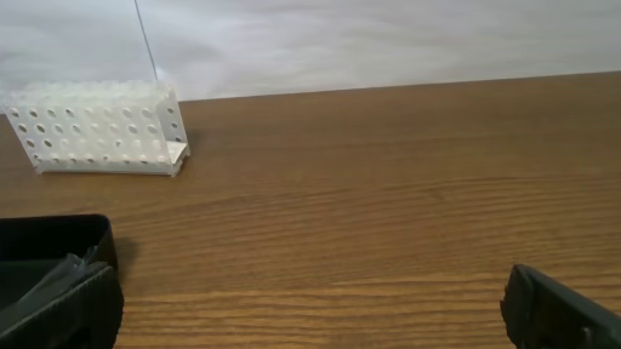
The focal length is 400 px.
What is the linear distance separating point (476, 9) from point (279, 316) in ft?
1.68

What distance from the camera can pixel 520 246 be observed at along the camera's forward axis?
33.4 cm

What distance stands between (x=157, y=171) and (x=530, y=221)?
0.39 metres

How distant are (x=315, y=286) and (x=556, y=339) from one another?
0.795 feet

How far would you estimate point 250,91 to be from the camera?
628 millimetres

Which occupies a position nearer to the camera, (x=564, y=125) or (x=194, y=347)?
(x=194, y=347)

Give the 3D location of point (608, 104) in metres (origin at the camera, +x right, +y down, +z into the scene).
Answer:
(0.409, -0.096, 0.538)

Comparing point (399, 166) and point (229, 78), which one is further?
point (229, 78)

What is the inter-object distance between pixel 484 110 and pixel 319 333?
0.41 m

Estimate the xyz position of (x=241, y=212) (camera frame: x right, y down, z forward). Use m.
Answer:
(-0.067, 0.037, 0.392)

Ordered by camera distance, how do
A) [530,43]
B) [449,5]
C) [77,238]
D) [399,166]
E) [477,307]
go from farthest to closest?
[530,43]
[449,5]
[399,166]
[77,238]
[477,307]

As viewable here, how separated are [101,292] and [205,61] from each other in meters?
0.55

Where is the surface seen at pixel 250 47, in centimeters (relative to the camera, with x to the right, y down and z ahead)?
(-8.9, -18.9, 58.9)

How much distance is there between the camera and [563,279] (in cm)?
30.3

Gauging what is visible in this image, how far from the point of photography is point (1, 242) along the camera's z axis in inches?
13.52

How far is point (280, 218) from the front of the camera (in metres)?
0.38

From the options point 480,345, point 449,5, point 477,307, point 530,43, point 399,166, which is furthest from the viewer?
point 530,43

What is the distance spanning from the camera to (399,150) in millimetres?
469

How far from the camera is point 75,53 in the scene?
1.910 feet

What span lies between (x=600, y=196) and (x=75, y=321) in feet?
1.45

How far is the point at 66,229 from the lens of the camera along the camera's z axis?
33.7 cm

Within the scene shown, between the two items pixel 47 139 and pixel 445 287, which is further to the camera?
pixel 47 139

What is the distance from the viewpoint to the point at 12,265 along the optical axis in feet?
1.14
